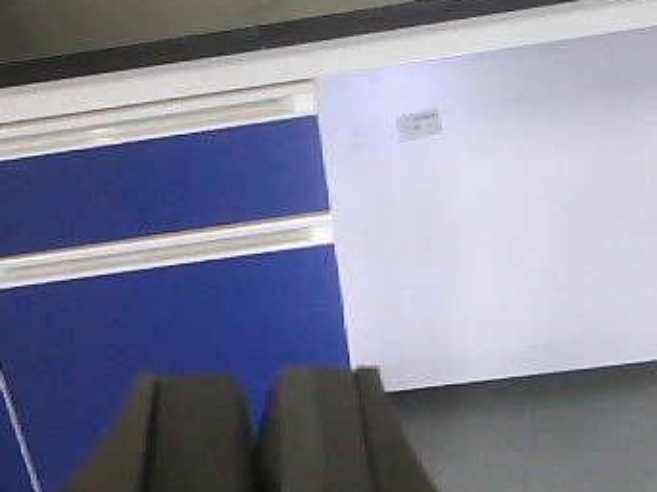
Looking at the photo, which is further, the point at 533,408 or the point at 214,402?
the point at 533,408

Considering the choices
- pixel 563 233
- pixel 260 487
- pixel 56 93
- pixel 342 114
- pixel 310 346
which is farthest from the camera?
pixel 563 233

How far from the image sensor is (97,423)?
106.8 centimetres

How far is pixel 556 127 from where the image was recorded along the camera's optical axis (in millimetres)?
1324

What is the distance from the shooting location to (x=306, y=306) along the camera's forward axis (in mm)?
1028

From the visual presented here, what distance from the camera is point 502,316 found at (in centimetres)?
147.0

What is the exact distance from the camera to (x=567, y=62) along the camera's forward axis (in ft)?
4.200

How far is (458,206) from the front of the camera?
4.503 ft

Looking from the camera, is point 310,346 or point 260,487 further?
point 310,346

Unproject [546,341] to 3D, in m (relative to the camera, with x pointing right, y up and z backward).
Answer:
(0.333, -0.145, -1.498)

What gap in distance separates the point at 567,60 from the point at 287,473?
1.259 m

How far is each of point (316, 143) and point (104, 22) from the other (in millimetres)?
245

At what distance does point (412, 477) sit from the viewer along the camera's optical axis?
9.3 cm

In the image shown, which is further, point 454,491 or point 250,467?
point 454,491

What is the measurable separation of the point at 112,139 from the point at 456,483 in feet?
2.443

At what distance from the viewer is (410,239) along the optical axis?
1393mm

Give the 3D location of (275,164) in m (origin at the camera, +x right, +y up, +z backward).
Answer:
(-0.052, 0.082, -0.945)

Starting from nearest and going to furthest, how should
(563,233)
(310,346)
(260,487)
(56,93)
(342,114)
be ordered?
(260,487), (56,93), (310,346), (342,114), (563,233)

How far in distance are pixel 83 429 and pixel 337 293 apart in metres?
0.334

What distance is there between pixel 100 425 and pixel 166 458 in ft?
3.317

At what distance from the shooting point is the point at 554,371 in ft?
4.993

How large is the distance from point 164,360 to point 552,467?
2.060 ft

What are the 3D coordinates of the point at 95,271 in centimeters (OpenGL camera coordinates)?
(-24.5, -2.8, -98.4)
